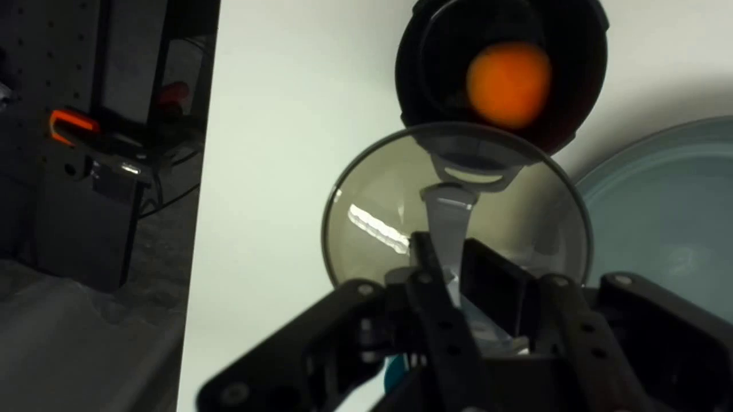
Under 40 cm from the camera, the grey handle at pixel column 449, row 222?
Yes.
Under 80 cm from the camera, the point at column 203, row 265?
Yes.
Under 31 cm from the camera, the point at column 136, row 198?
No.
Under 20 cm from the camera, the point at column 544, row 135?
No.
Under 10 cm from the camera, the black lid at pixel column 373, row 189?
No.
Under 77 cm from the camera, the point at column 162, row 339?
No.
